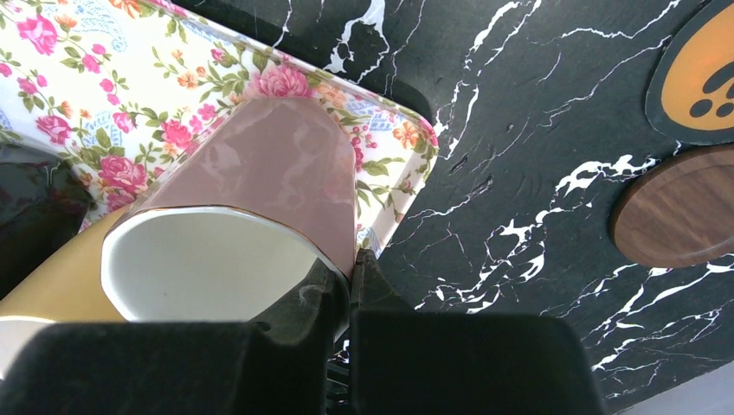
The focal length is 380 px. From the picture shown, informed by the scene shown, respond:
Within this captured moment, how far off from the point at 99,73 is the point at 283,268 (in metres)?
0.147

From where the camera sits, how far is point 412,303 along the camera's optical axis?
11.60 inches

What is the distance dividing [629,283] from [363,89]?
23.7 cm

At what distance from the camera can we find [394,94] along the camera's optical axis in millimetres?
198

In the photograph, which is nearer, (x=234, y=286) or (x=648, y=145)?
(x=234, y=286)

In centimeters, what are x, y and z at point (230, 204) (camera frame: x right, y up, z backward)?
(-3.8, 0.2, -10.3)

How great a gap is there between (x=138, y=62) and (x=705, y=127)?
0.982ft

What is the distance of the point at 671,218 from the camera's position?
226mm

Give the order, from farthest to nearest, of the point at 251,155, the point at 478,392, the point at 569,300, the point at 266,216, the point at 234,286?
the point at 569,300 → the point at 234,286 → the point at 251,155 → the point at 266,216 → the point at 478,392

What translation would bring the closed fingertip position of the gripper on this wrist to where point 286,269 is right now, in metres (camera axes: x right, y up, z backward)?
(-0.027, -0.007, -0.012)

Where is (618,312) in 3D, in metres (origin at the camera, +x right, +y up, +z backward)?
(0.194, -0.078, -0.288)

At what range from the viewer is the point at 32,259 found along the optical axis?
0.633ft

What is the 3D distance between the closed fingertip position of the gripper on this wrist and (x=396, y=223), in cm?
8.2

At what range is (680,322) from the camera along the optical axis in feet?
0.951

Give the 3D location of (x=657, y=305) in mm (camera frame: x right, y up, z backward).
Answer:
(219, -71, -281)

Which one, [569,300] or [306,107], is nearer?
[306,107]

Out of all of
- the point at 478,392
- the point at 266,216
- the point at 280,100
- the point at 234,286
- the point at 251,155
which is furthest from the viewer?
the point at 280,100

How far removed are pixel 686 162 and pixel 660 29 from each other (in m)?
0.076

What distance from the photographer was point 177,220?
141mm

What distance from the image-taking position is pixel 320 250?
106 millimetres

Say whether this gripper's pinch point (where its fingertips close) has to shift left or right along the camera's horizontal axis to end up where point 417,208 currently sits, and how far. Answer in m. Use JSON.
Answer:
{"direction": "right", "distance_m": 0.040}

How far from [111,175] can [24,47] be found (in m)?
0.076

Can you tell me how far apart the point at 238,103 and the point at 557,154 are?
0.591 ft

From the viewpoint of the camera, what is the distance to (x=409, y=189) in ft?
0.706

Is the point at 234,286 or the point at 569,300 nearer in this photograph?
the point at 234,286

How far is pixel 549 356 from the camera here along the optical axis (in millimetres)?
31

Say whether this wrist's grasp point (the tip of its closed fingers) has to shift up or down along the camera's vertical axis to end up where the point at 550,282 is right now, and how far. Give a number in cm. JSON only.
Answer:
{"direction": "down", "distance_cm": 3.4}
